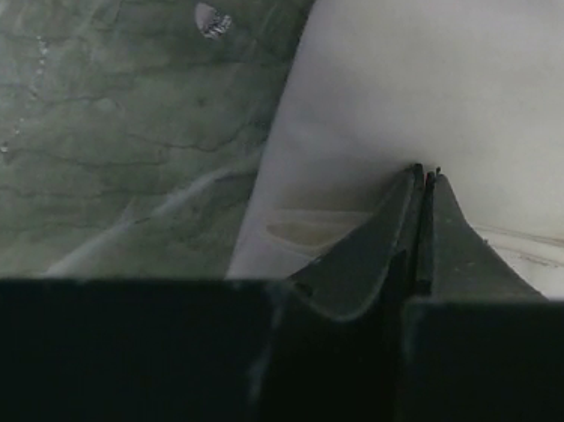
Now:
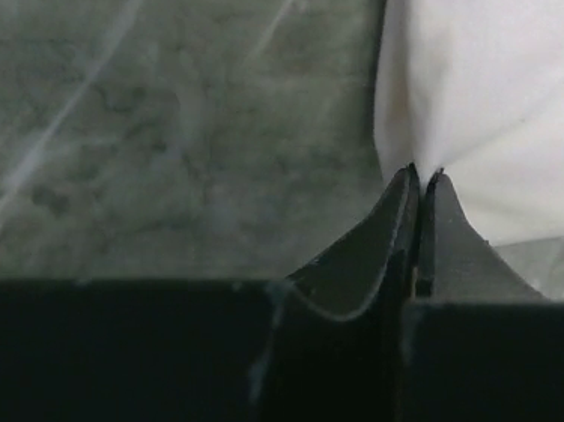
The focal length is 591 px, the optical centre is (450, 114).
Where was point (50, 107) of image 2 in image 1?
out of view
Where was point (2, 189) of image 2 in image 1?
out of view
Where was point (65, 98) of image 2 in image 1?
out of view
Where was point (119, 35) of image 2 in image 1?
out of view
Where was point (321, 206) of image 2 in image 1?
out of view
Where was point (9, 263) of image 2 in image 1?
out of view
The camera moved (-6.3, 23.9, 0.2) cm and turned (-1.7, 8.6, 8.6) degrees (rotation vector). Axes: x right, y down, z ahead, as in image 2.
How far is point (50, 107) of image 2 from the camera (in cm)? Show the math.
Same point in image 1: out of view, so can't triangulate
Depth ≈ 12.2 cm
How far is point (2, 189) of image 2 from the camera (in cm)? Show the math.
Same point in image 1: out of view, so can't triangulate
Depth ≈ 12.0 cm
